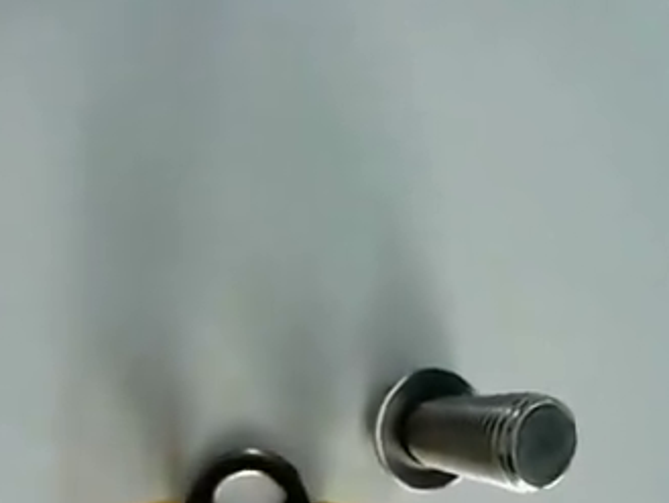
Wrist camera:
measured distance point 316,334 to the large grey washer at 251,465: 44 millimetres
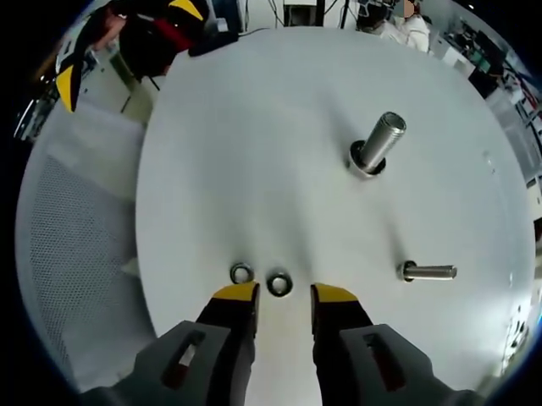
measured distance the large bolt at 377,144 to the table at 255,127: 112 millimetres
